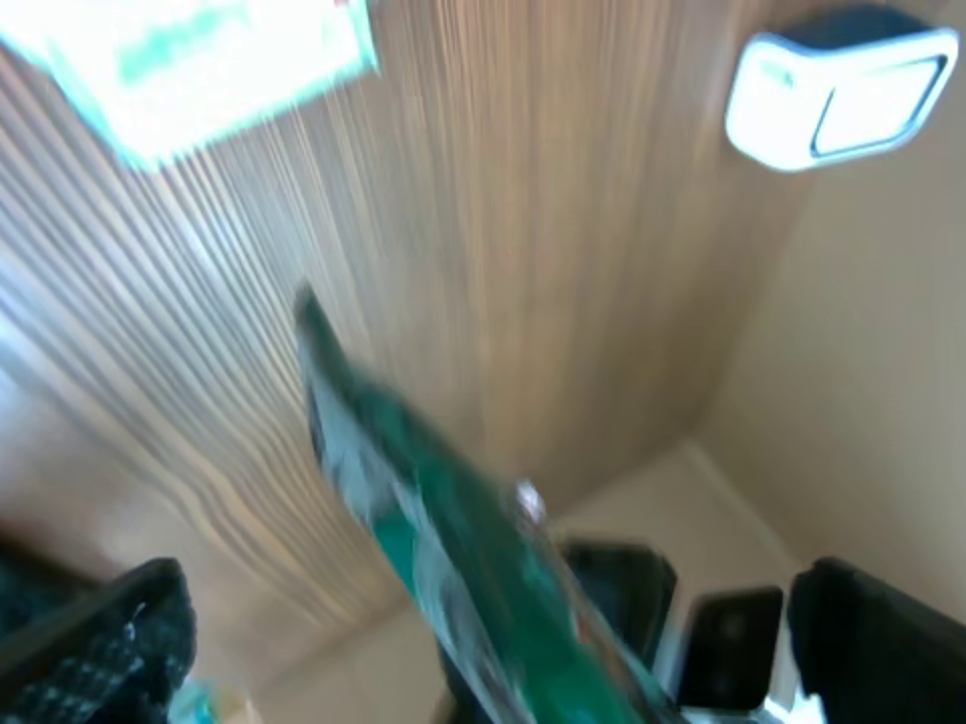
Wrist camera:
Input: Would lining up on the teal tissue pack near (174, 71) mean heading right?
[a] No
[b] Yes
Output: a
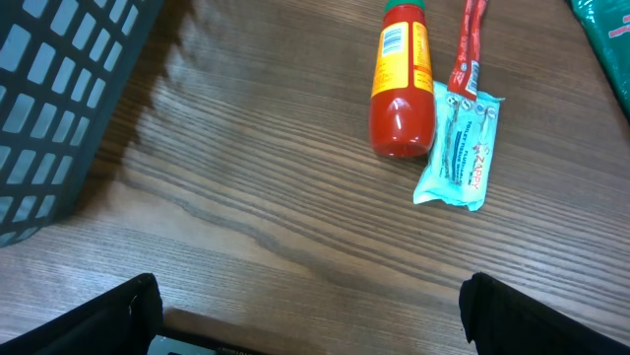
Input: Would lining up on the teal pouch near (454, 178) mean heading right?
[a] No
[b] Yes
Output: b
